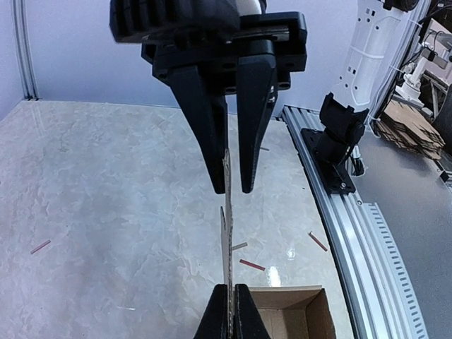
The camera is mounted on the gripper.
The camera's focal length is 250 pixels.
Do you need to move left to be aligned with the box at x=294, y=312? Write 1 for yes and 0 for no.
0

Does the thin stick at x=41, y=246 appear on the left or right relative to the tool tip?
left

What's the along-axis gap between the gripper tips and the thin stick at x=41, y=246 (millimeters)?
roughly 129 millimeters

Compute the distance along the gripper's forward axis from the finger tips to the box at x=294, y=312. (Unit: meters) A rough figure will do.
roughly 0.09 meters

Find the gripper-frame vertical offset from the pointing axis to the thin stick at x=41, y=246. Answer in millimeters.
122 millimeters down

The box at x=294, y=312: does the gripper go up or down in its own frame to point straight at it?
down

